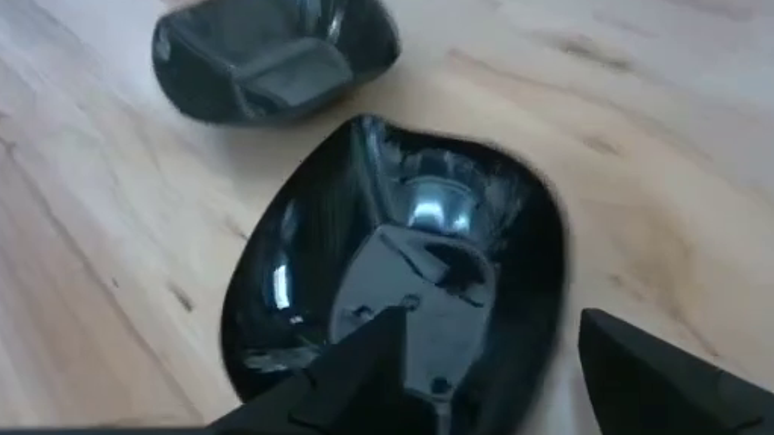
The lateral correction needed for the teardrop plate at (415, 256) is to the left.
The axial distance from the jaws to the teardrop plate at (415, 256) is 2.9 centimeters.
